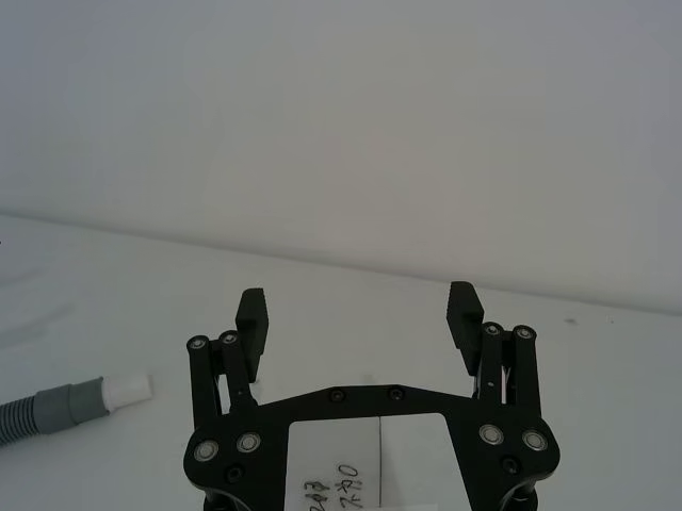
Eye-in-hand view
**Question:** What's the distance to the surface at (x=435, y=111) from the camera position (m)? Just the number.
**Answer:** 0.349

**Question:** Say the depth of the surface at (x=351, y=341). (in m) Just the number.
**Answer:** 0.354

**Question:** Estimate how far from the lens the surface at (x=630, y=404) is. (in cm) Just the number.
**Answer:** 30.3

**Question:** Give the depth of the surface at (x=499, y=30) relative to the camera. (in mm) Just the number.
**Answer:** 310

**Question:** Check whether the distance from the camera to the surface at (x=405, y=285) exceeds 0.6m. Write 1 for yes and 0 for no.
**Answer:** 0

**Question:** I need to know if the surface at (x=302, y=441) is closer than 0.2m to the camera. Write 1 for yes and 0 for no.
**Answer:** 1

